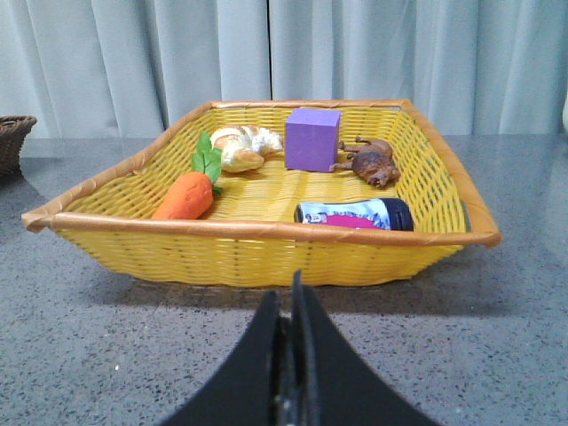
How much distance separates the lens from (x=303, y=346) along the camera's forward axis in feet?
0.280

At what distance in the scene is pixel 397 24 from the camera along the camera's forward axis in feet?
2.298

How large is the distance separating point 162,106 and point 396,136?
44.1 centimetres

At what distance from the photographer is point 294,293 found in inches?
4.37

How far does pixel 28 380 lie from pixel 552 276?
342mm

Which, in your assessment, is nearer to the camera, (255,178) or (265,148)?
(255,178)

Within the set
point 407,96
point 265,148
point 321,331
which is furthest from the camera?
point 407,96

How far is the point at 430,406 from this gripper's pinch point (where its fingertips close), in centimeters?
13.5

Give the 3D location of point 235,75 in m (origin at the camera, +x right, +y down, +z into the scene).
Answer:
(-0.077, -0.214, 0.739)

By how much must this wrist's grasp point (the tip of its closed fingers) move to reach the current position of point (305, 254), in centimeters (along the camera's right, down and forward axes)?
(1.2, -0.1, 14.9)

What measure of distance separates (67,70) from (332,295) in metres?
0.682

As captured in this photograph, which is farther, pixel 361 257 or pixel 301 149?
pixel 301 149

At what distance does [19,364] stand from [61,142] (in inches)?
24.30

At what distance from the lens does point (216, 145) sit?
511mm

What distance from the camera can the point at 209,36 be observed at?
2.415 feet

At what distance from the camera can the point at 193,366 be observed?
0.243 metres

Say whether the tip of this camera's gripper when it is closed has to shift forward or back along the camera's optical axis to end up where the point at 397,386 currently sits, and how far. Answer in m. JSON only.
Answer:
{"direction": "forward", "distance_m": 0.108}

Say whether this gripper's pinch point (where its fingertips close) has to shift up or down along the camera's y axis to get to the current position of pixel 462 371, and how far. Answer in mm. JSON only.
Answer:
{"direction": "down", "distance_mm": 57}

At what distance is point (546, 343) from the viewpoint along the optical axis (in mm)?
249

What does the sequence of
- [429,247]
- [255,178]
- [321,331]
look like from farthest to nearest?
[255,178] → [429,247] → [321,331]

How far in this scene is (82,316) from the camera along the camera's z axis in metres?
0.290

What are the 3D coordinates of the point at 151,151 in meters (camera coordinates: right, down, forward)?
(-0.136, -0.054, 0.458)

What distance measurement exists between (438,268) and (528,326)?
0.251 feet

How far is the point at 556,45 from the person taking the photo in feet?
2.181

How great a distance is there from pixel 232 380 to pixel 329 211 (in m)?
0.233

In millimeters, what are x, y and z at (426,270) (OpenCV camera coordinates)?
(109, 51, 329)
